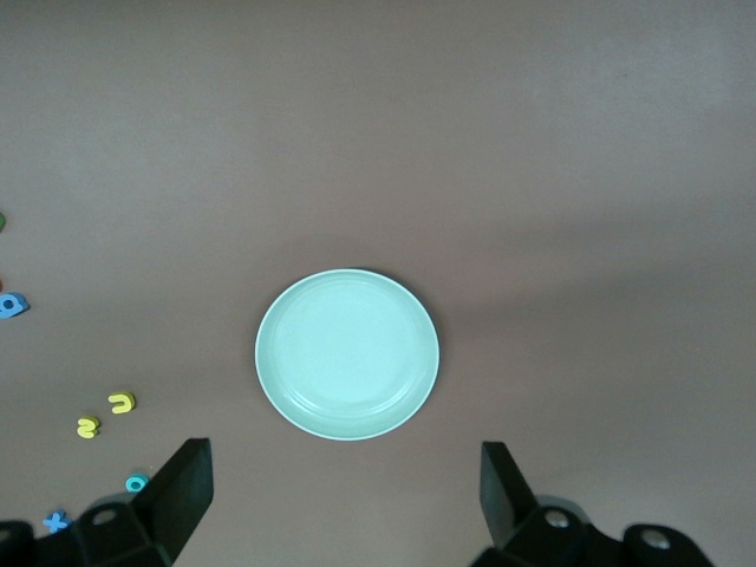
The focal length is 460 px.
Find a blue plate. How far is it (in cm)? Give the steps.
Pixel: (347, 345)
Edges: (255, 354), (438, 354)
Span in the image = 438 - 255 = 183 px
Physical span ≈ 19.8 cm
Depth = focal length * physical span / span in the image = 460 * 19.8 / 183 = 49.8 cm
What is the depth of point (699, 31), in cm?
44.3
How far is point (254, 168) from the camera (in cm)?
47.0
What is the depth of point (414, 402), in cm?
51.1
